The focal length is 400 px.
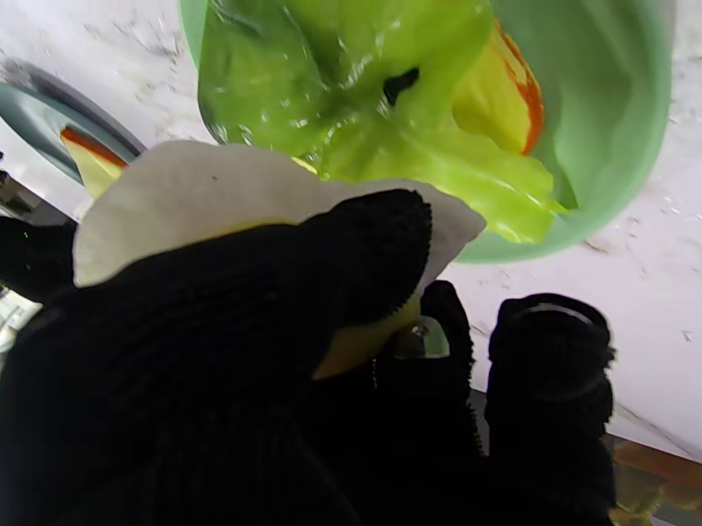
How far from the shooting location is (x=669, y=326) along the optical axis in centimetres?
21.3

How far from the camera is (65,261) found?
33.4 cm

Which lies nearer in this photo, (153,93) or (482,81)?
(482,81)

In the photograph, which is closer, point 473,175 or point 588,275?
point 473,175

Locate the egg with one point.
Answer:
[227, 197]

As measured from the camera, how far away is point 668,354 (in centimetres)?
23.6

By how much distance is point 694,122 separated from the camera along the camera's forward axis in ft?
0.41

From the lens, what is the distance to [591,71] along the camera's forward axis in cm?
11.8

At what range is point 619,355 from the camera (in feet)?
0.87

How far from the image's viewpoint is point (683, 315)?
0.660 ft

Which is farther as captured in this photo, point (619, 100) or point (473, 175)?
point (473, 175)

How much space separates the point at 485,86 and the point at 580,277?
131mm

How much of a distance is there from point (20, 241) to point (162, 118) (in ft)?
0.54

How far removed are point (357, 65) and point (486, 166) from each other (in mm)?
61

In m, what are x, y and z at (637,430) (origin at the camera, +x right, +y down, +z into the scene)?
(0.265, 0.155, 0.363)

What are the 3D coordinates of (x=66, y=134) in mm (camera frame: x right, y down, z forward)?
(-262, -118, 368)

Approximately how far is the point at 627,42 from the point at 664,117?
0.02 m

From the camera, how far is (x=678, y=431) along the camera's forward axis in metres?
0.32
